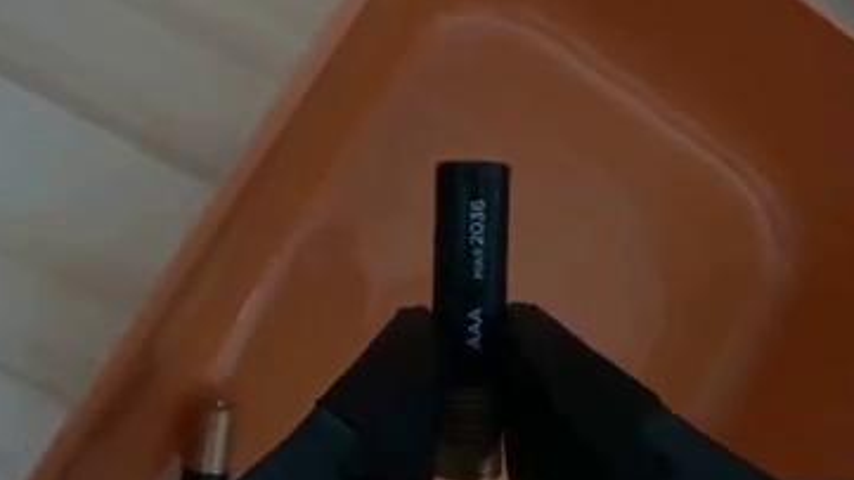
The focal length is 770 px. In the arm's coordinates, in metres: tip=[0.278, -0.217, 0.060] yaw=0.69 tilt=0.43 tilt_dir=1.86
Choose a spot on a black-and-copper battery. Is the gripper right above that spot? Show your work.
Black-and-copper battery: at (471, 221)
Where the gripper would land: (367, 291)
Offset right in the picture ≈ 0.001 m
Offset up in the picture ≈ 0.015 m
Picture right, in the arm's axes = (cos(yaw), sin(yaw)) = (cos(0.69), sin(0.69)) = (0.771, 0.637)
Picture up, in the arm's axes = (-sin(yaw), cos(yaw)) = (-0.637, 0.771)
Move = offset right × picture right + offset up × picture up = 0.001 × (0.771, 0.637) + 0.015 × (-0.637, 0.771) = (-0.009, 0.012) m
Target = tip + move = (0.278, -0.217) + (-0.009, 0.012) = (0.269, -0.205) m
Length of the move = √((-0.009)² + 0.012²) = 0.015 m
Lined up (within 0.02 m)? 0.015 < 0.02, so yes
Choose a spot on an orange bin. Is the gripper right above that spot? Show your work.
Orange bin: at (812, 218)
Where the gripper would land: (367, 291)
Offset right in the picture ≈ 0.108 m
Offset up in the picture ≈ 0.017 m
Picture right, in the arm's axes = (cos(yaw), sin(yaw)) = (cos(0.69), sin(0.69)) = (0.771, 0.637)
Picture up, in the arm's axes = (-sin(yaw), cos(yaw)) = (-0.637, 0.771)
Move = offset right × picture right + offset up × picture up = 0.108 × (0.771, 0.637) + 0.017 × (-0.637, 0.771) = (0.072, 0.082) m
Target = tip + move = (0.278, -0.217) + (0.072, 0.082) = (0.350, -0.135) m
Length of the move = √(0.072² + 0.082²) = 0.109 m
Lined up (within 0.02 m)? 0.109 ≥ 0.02, so no
